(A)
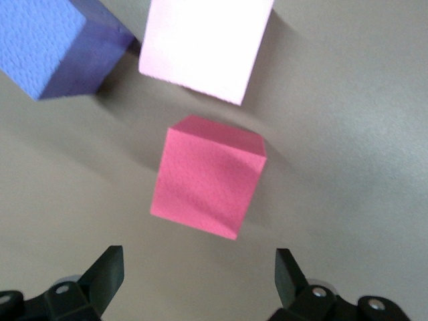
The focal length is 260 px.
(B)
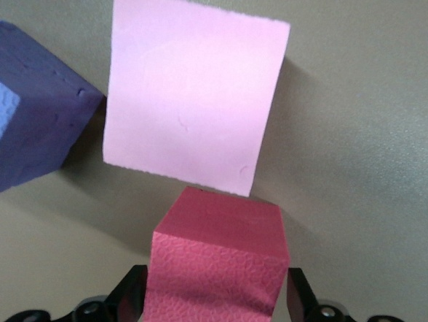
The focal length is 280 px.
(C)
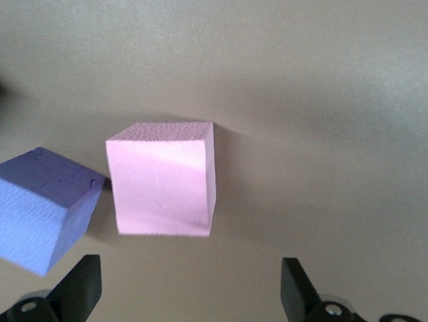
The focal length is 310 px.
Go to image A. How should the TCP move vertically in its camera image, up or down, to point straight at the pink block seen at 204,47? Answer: up
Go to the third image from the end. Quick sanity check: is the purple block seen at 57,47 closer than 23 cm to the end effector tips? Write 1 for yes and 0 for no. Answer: 1
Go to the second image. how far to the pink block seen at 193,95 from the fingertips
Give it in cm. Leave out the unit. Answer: 11.1
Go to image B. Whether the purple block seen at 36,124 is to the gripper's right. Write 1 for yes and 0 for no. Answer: 0
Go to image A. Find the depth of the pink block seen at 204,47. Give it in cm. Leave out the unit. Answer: 13.4
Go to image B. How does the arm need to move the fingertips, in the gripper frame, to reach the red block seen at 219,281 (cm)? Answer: right by 0.3, up by 2.0, back by 3.8
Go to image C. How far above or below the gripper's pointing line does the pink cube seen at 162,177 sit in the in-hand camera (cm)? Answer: up by 4.7
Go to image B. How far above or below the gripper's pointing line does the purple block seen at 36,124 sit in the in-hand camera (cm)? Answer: up by 8.9
